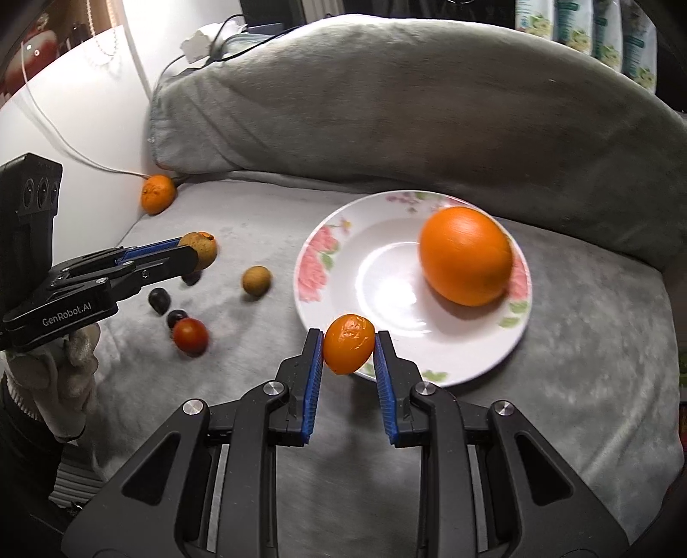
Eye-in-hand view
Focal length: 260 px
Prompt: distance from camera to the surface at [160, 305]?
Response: Maybe 0.231 m.

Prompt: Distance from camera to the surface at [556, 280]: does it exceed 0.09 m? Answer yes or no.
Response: yes

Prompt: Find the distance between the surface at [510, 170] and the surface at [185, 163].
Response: It comes to 0.471 m.

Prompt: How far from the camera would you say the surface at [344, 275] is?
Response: Close to 0.215 m.

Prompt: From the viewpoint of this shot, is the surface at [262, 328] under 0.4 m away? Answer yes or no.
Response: yes

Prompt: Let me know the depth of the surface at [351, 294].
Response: It's about 0.208 m away.

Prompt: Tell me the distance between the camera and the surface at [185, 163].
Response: It's roughly 0.368 m from the lens.

